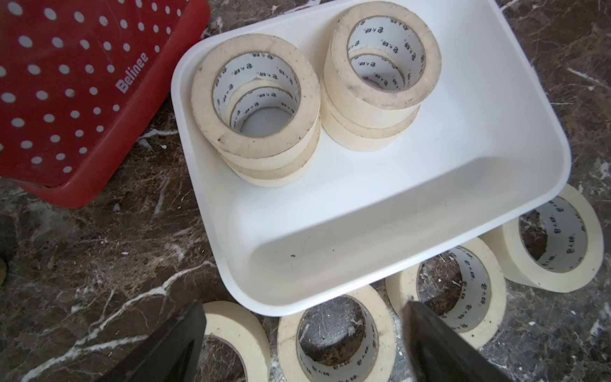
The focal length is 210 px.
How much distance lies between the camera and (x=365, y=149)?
0.846 feet

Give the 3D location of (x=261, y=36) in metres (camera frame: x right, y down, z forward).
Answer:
(-0.040, -0.137, 0.203)

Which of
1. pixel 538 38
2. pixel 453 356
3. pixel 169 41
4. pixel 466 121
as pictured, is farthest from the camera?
pixel 538 38

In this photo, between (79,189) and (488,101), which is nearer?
(79,189)

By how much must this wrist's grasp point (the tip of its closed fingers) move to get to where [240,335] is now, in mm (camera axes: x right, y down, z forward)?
(-59, 77, 105)

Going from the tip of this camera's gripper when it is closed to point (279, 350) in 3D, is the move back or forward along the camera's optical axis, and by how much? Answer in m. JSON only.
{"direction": "forward", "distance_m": 0.105}

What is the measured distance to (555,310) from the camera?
0.847 feet

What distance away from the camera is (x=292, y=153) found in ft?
0.646

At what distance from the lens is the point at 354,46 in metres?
0.237

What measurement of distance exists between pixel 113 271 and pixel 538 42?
0.634 meters

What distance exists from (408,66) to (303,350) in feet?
1.030

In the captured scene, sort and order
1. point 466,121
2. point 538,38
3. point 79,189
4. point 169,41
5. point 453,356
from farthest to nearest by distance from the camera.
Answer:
point 538,38, point 466,121, point 169,41, point 79,189, point 453,356

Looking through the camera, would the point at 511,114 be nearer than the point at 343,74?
No

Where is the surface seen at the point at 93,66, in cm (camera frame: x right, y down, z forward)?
(-17.6, -9.8, 17.9)

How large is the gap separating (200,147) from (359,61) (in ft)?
0.661

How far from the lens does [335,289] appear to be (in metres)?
0.175

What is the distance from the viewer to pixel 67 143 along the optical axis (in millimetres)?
186

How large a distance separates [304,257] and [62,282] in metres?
0.264

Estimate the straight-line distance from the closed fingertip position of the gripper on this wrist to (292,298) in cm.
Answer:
9.3

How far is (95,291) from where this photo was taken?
23.2 centimetres

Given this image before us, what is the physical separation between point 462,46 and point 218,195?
0.336 metres

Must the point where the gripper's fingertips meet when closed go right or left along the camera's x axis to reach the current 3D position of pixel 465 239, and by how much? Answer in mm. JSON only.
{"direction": "right", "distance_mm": 143}

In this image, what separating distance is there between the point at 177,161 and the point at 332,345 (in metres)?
0.267

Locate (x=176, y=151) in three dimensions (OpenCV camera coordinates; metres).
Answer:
(-0.154, -0.044, 0.260)

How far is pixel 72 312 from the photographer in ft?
0.748

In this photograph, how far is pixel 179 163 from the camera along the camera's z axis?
10.16 inches

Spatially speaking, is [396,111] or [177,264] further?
[177,264]
